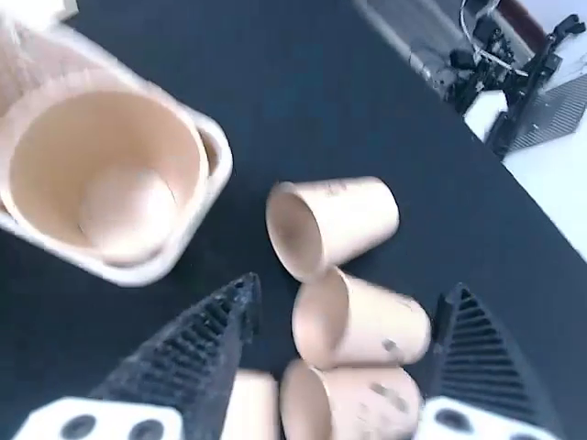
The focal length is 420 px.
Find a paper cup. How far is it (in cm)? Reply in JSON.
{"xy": [323, 224], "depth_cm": 30.2}
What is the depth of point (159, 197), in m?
0.317
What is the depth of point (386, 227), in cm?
35.8
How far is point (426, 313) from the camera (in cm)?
41.5
